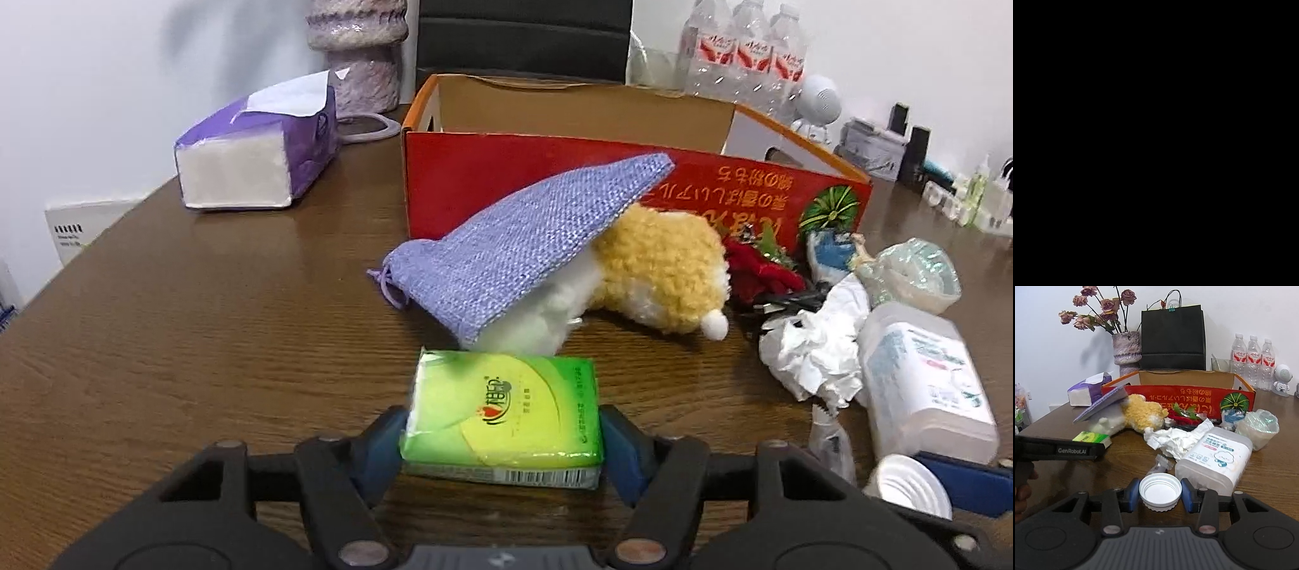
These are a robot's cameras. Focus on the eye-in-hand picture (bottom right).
Q1. How far away from the viewer does the point at 1288,470 sit? A rough figure will do. Tell me briefly.
A1. Roughly 172mm.

Q2. How far away from the viewer does the point at 1195,441 sit? A rough figure will do. Tell me briefly.
A2. Roughly 213mm.

Q3. How far away from the viewer does the white cap at 1160,490 sit? A rough figure will do. Tell me briefly.
A3. Roughly 113mm.

Q4. How far away from the viewer does the point at 1083,318 sit? A rough figure will do. Tell me briefly.
A4. Roughly 508mm.

Q5. How far away from the viewer does the point at 1162,353 sit? A rough figure will do. Tell me briefly.
A5. Roughly 604mm.

Q6. How far away from the viewer does the point at 1042,443 sit? A rough figure will do. Tell me briefly.
A6. Roughly 120mm.

Q7. Of the point at 1225,438 and the point at 1134,421, which is a longer way from the camera? Tell me briefly.
A7. The point at 1134,421 is the more distant one.

Q8. I want to know how far the point at 1225,438 is from the white cap at 1160,490. A rough figure will do. Tell me briefly.
A8. About 107mm, straight-line.

